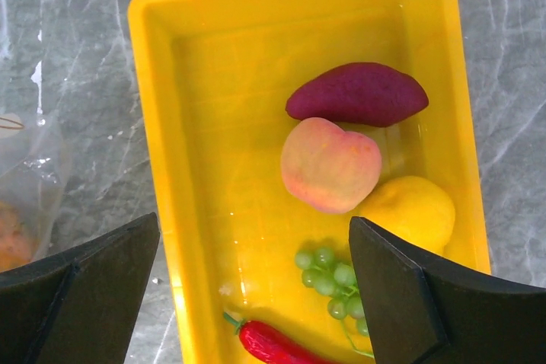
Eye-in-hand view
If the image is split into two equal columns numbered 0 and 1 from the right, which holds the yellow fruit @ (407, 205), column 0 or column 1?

Column 0

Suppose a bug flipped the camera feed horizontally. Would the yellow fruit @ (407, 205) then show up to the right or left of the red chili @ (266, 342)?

Left

